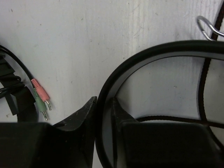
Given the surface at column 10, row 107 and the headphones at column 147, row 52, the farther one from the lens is the surface at column 10, row 107.
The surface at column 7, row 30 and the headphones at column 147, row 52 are 18.1 cm apart.
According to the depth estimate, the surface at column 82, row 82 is 16.2 cm from the camera.
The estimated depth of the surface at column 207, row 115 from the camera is 13.1 cm.
